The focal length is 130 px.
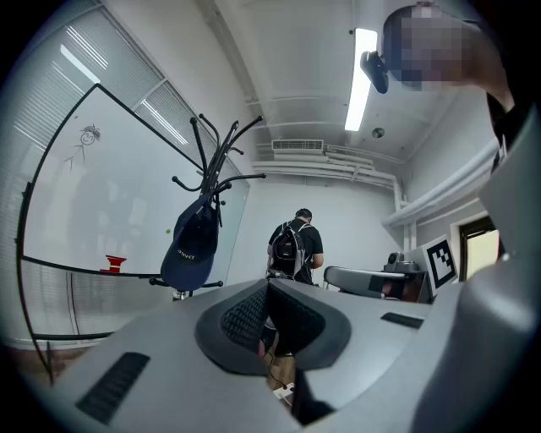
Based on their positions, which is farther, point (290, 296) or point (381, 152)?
point (381, 152)

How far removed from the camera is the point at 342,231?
227.9cm

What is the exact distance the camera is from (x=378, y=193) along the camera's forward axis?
2316 mm

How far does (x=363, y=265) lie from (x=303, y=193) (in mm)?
1912

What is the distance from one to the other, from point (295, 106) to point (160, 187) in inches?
97.05

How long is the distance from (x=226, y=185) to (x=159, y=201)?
26.48 inches

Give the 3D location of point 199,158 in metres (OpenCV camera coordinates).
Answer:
(-0.890, -0.726, 1.405)

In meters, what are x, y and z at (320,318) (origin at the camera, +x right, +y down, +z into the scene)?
(0.024, 0.050, 0.050)

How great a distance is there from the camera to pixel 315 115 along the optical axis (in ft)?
6.311

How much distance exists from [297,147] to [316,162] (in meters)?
0.493

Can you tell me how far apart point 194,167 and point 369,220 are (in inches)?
117.14

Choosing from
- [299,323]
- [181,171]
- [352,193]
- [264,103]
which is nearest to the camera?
[299,323]

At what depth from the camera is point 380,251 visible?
196.3 centimetres

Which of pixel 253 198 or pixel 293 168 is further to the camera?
pixel 253 198

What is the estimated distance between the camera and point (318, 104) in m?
1.715

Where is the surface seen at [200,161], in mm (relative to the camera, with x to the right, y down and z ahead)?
(-887, -701, 1429)

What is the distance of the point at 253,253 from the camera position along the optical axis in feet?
8.336

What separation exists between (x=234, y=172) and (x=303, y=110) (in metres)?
1.715

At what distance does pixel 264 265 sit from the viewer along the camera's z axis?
7.958 ft

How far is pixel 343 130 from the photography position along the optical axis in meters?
2.019

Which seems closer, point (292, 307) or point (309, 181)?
point (292, 307)

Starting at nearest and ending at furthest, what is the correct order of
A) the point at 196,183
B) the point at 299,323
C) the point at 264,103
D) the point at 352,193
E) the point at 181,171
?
1. the point at 299,323
2. the point at 181,171
3. the point at 196,183
4. the point at 264,103
5. the point at 352,193

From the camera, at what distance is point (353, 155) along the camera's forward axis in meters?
2.212
